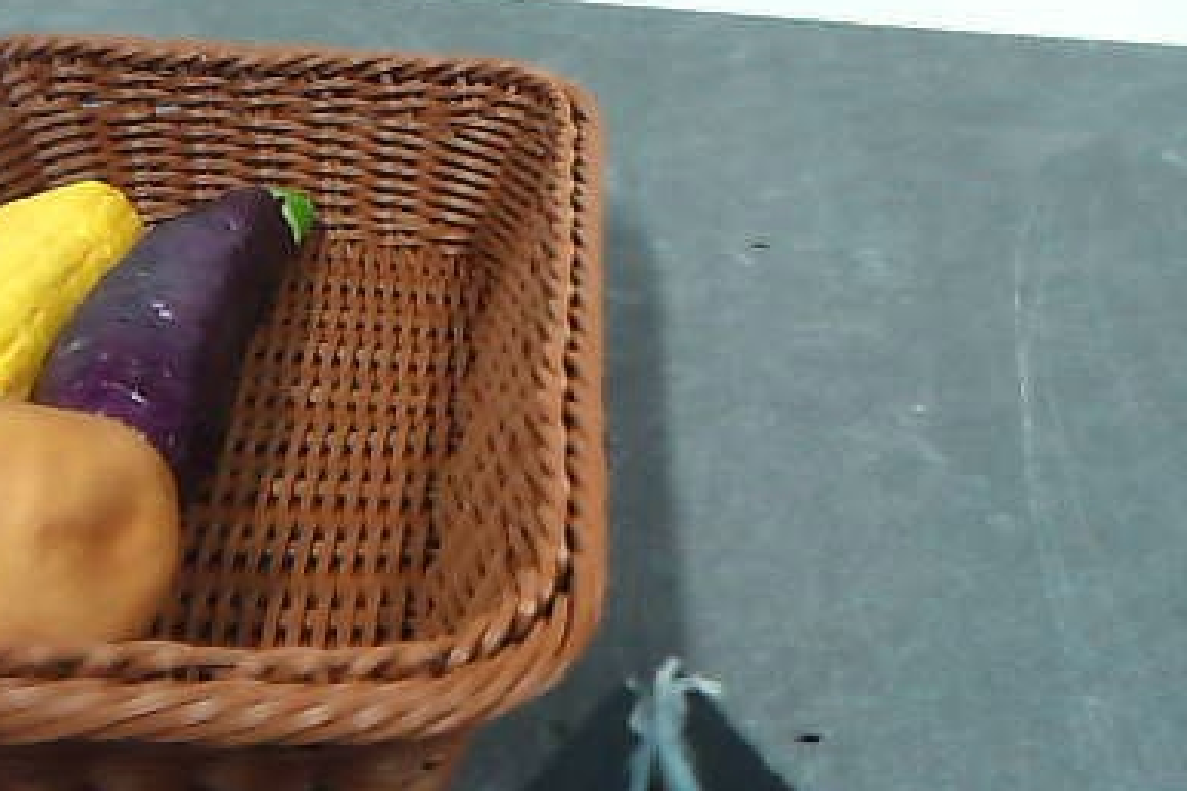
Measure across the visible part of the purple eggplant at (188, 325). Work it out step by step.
Physical span ≈ 3.6 cm
Edge pixels: (105, 276), (243, 357)
Span in the image = √((243 − 105)² + (357 − 276)²) = 160 px
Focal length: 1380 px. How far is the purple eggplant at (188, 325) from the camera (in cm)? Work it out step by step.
Distance = focal length × physical span / span in the image = 1380 × 3.6 / 160 = 31.1 cm
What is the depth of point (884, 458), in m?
0.381
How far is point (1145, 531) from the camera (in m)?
0.363
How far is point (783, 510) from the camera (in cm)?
35.7
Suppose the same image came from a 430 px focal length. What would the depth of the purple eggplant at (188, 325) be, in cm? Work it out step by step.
Distance = focal length × physical span / span in the image = 430 × 3.6 / 160 = 9.7 cm
